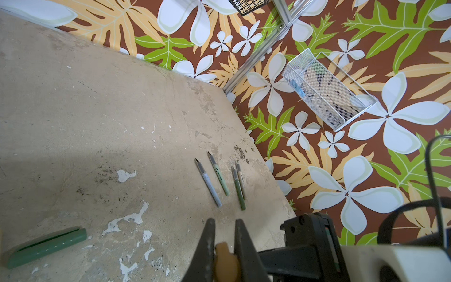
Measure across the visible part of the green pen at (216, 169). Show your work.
Physical span ≈ 12.0 cm
Edges: (209, 152), (228, 195)
Apparent span = √((228 − 209)² + (195 − 152)²) = 47 px
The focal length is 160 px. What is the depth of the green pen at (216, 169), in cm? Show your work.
Distance from the camera = focal length × physical span / apparent span = 160 × 12.0 / 47 = 40.9 cm
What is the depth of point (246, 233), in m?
0.080
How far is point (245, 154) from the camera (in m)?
0.600
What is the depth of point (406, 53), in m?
0.479
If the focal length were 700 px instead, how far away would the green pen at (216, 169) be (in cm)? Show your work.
Distance from the camera = focal length × physical span / apparent span = 700 × 12.0 / 47 = 178.7 cm
